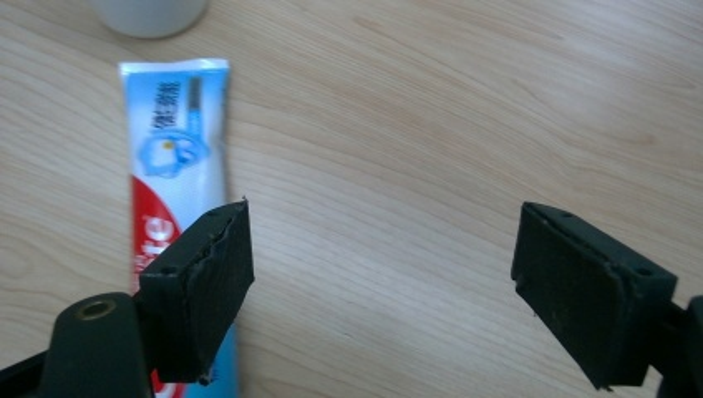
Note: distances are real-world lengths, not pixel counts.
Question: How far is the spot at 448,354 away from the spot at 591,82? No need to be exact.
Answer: 211 mm.

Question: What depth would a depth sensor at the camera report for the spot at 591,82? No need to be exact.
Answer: 248 mm.

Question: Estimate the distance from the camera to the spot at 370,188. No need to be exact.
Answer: 201 mm.

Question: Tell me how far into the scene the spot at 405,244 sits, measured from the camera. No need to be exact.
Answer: 191 mm.

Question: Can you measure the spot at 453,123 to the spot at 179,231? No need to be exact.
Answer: 165 mm.

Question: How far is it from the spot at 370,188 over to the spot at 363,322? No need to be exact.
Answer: 71 mm.

